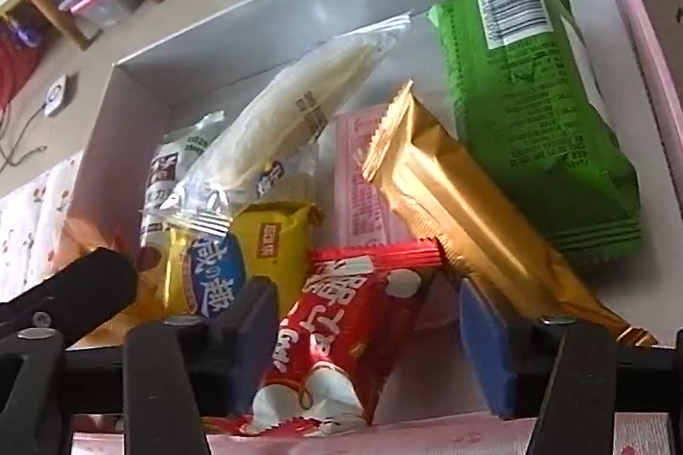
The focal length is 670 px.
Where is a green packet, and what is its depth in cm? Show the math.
Location: (528, 122)
Edge pixels: (468, 149), (600, 103)
Size in pixels = sqrt((600 - 468)^2 + (149 - 103)^2) = 140 px
Physical size ≈ 4.2 cm
Distance from the camera = focal length * physical size / size in pixels = 670 * 4.2 / 140 = 20.1 cm
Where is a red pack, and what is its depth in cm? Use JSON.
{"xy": [340, 342], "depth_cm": 16.4}
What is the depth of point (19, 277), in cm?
35.7
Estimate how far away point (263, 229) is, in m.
0.22
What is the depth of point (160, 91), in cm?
33.4
